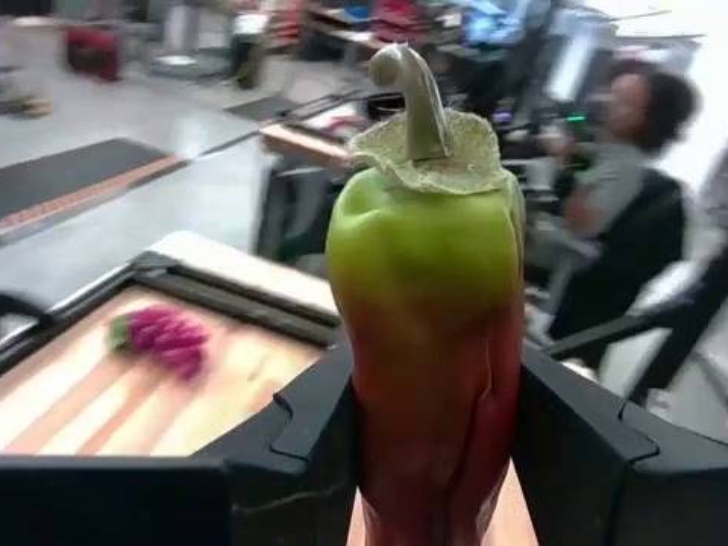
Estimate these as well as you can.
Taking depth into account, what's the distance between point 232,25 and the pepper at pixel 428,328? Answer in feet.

20.1

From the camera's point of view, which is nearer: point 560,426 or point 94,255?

point 560,426

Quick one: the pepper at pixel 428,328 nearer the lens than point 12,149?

Yes

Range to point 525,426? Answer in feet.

0.3

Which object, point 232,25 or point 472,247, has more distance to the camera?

point 232,25

